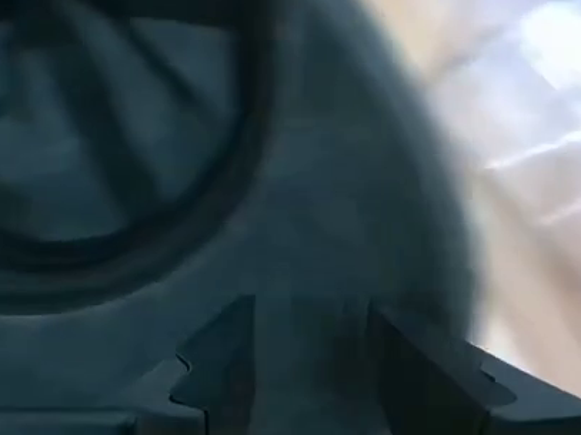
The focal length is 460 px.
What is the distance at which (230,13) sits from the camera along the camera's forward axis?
149 mm

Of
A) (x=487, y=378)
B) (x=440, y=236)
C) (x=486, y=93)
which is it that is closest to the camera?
(x=487, y=378)

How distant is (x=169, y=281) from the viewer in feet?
0.455

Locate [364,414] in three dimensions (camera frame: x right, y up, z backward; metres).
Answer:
(0.020, -0.055, -0.128)

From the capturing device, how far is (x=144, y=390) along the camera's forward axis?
2.39 inches

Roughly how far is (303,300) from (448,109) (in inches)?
4.65

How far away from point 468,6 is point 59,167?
200mm

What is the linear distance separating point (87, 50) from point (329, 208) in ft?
0.329

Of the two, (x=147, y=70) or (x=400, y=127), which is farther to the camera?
(x=147, y=70)

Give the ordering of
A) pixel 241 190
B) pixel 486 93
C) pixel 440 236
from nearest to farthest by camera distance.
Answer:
pixel 440 236 < pixel 241 190 < pixel 486 93

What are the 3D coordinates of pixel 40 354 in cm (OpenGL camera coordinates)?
(-7.1, -3.9, -12.6)

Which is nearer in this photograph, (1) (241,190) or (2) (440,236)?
(2) (440,236)

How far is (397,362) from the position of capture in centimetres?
8.6

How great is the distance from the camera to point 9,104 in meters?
0.145

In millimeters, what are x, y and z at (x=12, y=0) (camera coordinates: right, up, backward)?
(-98, 77, -160)

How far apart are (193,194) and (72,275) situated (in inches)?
1.78

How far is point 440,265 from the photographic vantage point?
11.5 centimetres

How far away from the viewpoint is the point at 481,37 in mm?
222

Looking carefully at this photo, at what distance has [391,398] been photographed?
0.090m

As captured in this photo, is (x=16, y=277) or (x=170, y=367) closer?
(x=170, y=367)

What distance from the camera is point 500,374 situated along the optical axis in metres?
0.068

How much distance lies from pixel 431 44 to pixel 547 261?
107mm
